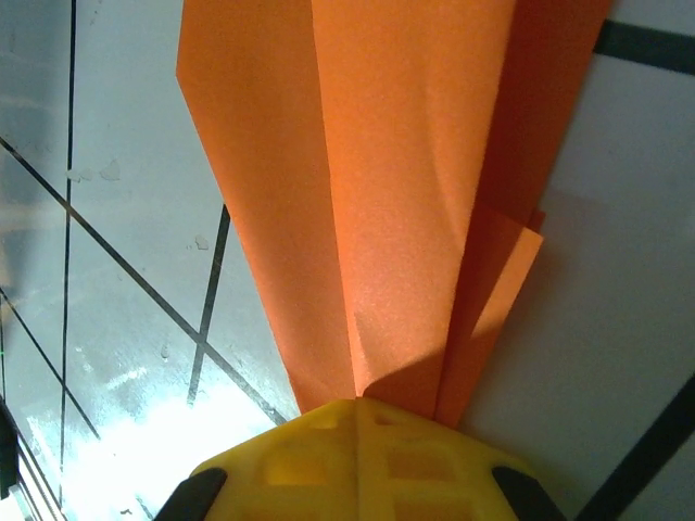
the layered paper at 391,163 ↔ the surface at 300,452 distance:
2.0 inches
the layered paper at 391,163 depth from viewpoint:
2.8 inches
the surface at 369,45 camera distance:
2.6 inches
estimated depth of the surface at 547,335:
2.7 inches
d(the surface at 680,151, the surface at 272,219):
2.8 inches
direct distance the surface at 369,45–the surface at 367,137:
0.6 inches
